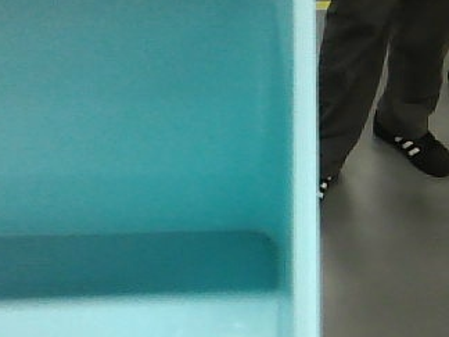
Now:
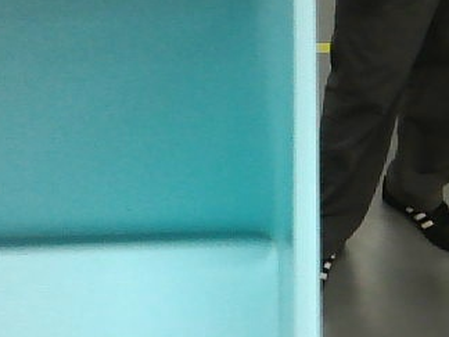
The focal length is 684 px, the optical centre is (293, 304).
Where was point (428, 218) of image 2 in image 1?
[415, 145]
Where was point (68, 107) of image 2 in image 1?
out of view
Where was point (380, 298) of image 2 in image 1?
[371, 217]
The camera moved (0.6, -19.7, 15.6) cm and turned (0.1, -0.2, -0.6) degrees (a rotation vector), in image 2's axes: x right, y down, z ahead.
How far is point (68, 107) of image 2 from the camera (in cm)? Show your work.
Same point in image 1: out of view, so can't triangulate
Estimated depth ≈ 20.6 cm
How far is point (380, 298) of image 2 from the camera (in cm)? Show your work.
Same point in image 1: (371, 217)
Lens distortion: small
With the camera's turn undone = (371, 217) rotated by (-0.1, 0.2, 0.6) degrees = (374, 219)
Parallax in y = 219 - 298 = -79 px
Pixels from centre = 219 - 304 = -85 px
Depth = (focal length * move down - pixels from centre * move ahead) / parallax = (684 * (-19.7) - (-85) * 15.6) / (-79) = (-13474.8 - (-1326)) / (-79) = -12148.8 / (-79) = 153.8 cm
